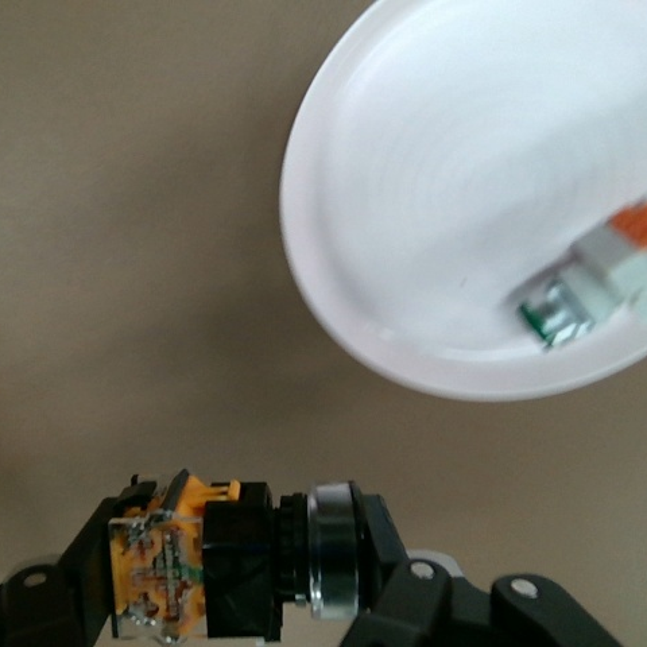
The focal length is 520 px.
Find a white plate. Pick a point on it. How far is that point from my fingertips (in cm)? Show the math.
Where the fingertips would meet: pixel (242, 515), depth ≈ 16.4 cm
White plate: pixel (469, 131), depth ≈ 21.0 cm
Forward = object depth − fingertip depth = 21.0 − 16.4 = 4.6 cm
Right of the fingertips ≈ 8.9 cm
Down from the fingertips ≈ -13.8 cm
Straight-line distance = √(forward² + right² + down²) = √(4.6² + 8.9² + (-13.8)²) = 17.1 cm
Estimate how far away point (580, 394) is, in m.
0.26
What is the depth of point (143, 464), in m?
0.33
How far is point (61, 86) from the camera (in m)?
0.23
